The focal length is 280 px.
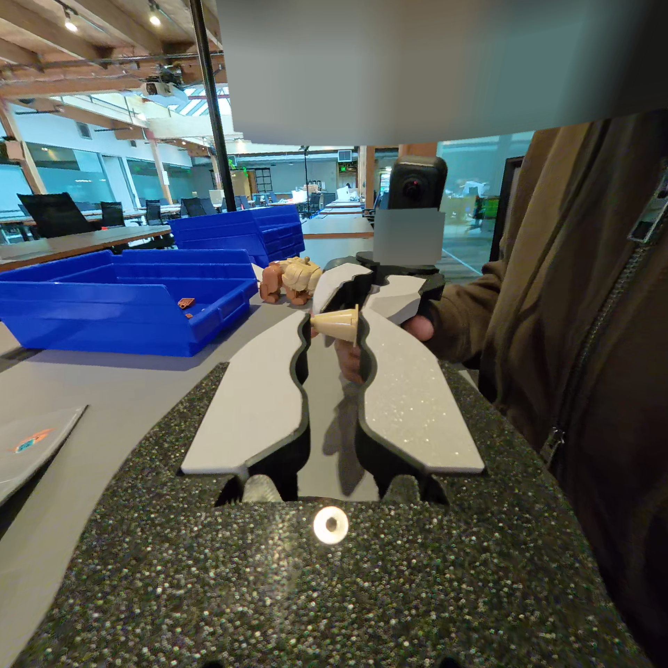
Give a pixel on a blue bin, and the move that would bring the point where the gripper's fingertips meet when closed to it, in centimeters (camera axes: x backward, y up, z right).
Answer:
(126, 300), offset (-18.1, 3.0, -24.0)

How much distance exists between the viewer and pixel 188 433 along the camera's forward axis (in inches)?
2.78

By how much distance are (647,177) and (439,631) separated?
0.760ft

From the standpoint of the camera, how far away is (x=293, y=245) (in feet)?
2.604

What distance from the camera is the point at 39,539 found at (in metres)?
0.176

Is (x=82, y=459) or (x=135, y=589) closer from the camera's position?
(x=135, y=589)

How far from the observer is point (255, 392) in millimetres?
82

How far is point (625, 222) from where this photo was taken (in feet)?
0.524

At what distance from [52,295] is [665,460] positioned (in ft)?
1.783

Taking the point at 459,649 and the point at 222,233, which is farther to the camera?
the point at 222,233

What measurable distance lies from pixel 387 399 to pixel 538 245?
23.2 cm

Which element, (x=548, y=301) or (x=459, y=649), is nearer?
(x=459, y=649)

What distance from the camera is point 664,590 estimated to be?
5.02 inches

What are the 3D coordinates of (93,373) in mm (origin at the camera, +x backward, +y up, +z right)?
(-341, -48, -293)

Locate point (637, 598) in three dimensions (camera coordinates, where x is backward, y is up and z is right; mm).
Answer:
(-138, -130, 149)

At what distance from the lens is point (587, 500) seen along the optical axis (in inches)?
6.47

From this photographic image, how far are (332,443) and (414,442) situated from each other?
0.590 ft

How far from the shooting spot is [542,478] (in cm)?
6.1

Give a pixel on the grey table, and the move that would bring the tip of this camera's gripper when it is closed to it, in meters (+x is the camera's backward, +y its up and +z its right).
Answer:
[108,390], offset (-0.166, -0.072, -0.248)
